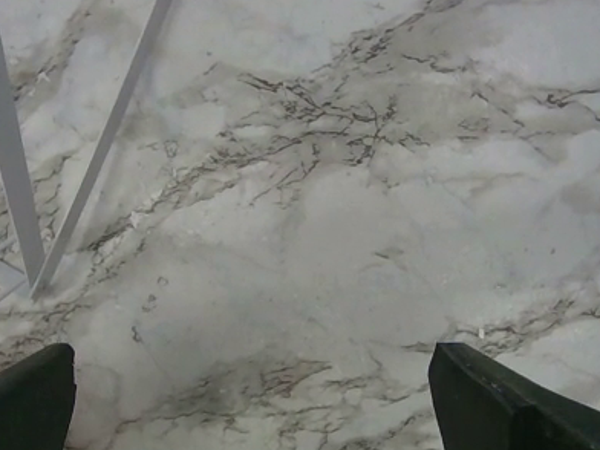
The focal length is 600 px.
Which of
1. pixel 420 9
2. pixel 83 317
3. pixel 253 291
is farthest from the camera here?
pixel 83 317

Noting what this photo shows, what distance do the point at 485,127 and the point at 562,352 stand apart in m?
0.115

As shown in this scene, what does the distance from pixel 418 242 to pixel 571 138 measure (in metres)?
0.083

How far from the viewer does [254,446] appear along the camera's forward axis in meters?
0.328

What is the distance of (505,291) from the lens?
294 millimetres

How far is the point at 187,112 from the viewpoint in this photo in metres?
0.315

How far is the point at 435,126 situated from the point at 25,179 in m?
0.190

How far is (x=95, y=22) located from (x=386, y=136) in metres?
0.162

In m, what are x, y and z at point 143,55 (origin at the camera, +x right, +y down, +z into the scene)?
(-0.080, -0.086, 0.313)

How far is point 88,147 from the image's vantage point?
327 mm

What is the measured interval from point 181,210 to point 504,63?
173 mm

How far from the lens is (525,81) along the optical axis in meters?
0.284

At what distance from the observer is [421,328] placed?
0.304m

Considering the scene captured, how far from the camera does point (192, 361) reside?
1.081ft

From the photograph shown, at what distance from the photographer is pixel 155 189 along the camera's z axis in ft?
1.057

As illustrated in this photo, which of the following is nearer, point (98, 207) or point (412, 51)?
point (412, 51)

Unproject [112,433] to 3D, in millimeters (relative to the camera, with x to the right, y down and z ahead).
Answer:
(-111, 124, 344)

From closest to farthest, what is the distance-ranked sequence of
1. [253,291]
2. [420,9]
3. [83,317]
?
[420,9] → [253,291] → [83,317]

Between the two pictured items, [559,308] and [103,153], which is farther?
[103,153]

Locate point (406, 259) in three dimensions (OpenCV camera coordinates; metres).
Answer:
(0.053, 0.017, 0.302)

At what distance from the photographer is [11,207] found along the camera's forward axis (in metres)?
0.266

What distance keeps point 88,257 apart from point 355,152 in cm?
15.9

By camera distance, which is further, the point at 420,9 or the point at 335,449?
the point at 335,449
